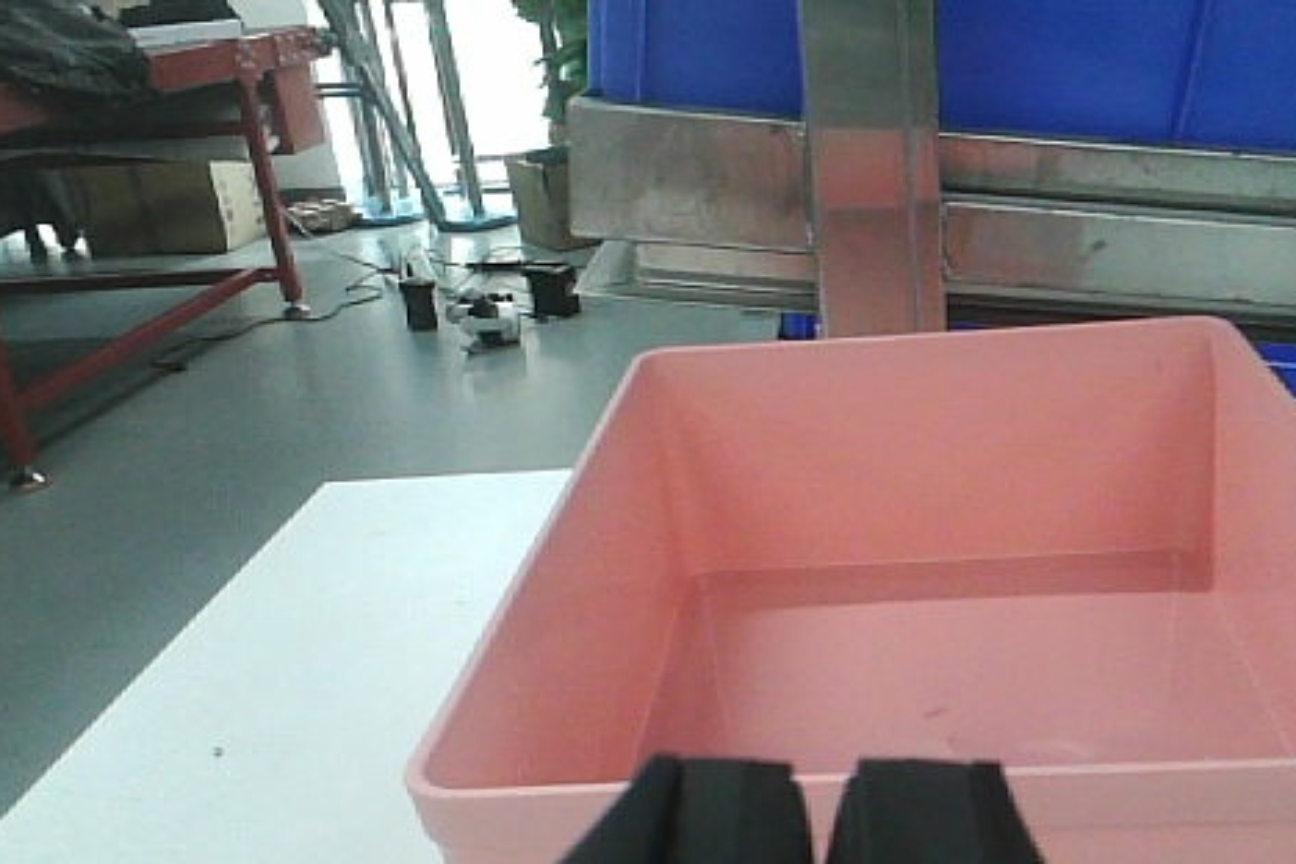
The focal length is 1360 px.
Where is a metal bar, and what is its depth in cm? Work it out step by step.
Pixel: (868, 4)
Edges: (811, 146), (935, 141)
Size in the image = √((935 − 811)² + (146 − 141)²) = 124 px
Physical size ≈ 6.1 cm
Distance from the camera = focal length × physical size ÷ size in the image = 1360 × 6.1 ÷ 124 = 66.9 cm
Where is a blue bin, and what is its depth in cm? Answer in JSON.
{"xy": [1200, 51], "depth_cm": 69.1}
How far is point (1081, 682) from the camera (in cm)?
48.4
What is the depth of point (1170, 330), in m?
0.524
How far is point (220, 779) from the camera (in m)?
0.483
